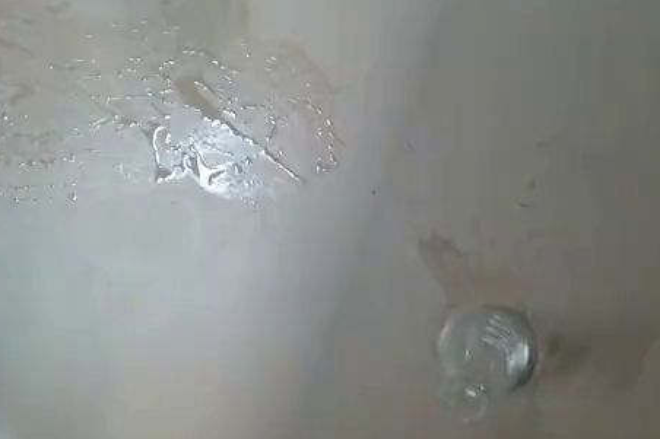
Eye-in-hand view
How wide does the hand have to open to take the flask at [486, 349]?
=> 95 millimetres
